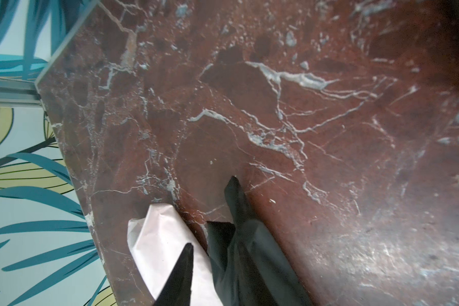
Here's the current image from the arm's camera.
Straight-line range from the fingertips to the pale fabric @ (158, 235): 3.6 inches.
